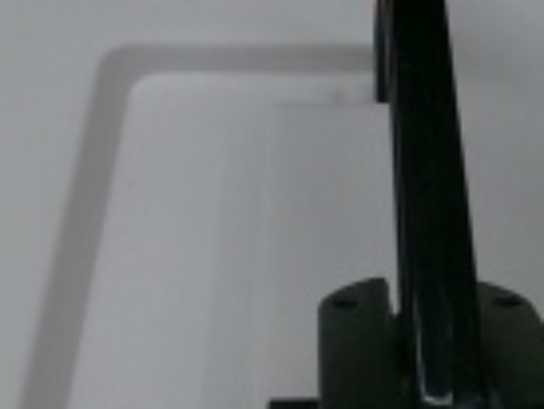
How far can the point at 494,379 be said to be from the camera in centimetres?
7.9

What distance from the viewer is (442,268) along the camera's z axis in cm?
8.8

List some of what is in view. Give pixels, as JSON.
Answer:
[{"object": "black handle bar", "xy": [418, 113]}]

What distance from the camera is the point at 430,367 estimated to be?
8.1cm

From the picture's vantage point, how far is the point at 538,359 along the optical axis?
0.08 m
